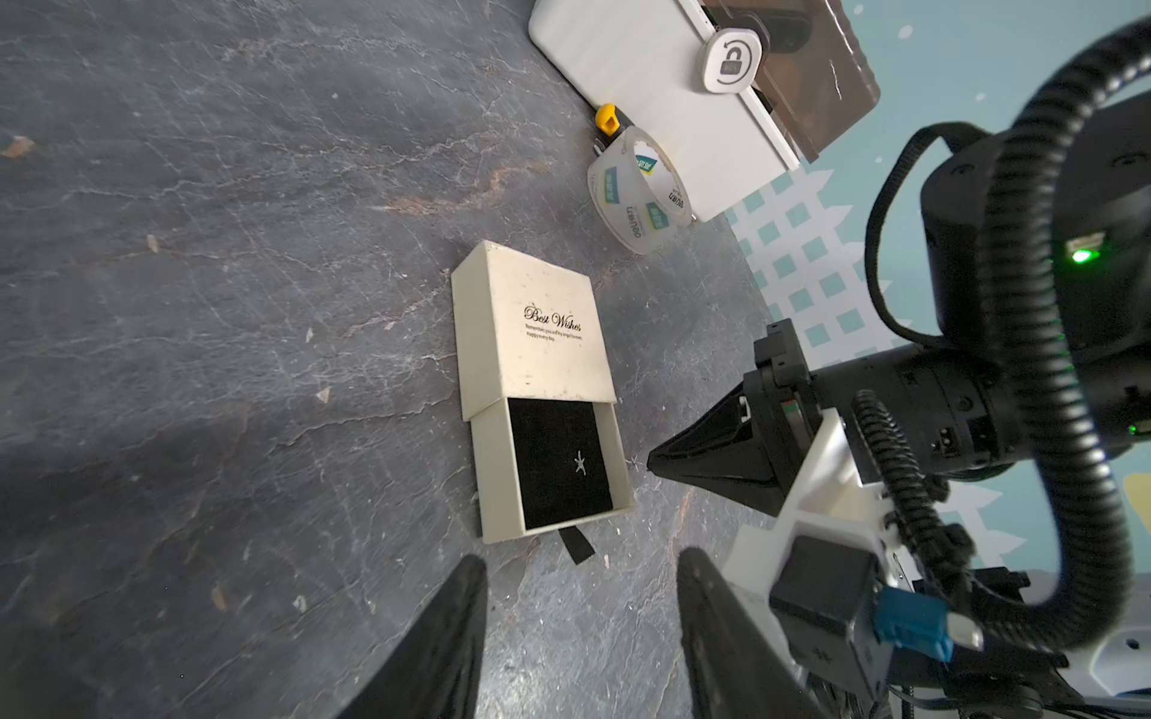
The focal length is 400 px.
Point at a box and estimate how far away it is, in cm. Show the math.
Pixel: (537, 390)
Edges: (510, 249), (560, 527)
Size in the image = √((560 − 510)² + (527 − 249)²) = 282 px
True size ≈ 13.3 cm
Depth = focal length × true size ÷ size in the image = 400 × 13.3 ÷ 282 = 18.9 cm
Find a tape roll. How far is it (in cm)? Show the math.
Pixel: (641, 203)
Edges: (606, 149), (671, 236)
Size in the image = √((671 − 606)² + (236 − 149)²) = 109 px
True size ≈ 9.5 cm
Depth = focal length × true size ÷ size in the image = 400 × 9.5 ÷ 109 = 34.9 cm
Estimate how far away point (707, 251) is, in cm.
54.8
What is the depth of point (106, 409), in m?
0.12
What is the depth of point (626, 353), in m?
0.32
